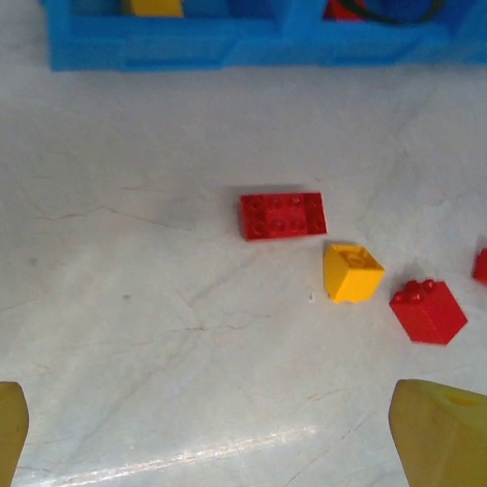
[INFO] far object the blue bin at (220, 33) vs the yellow lego at (353, 274): The yellow lego
[INFO] object width the yellow lego at (353, 274): 41 mm
[INFO] d(the blue bin at (220, 33), the yellow lego at (353, 274)): 180 mm
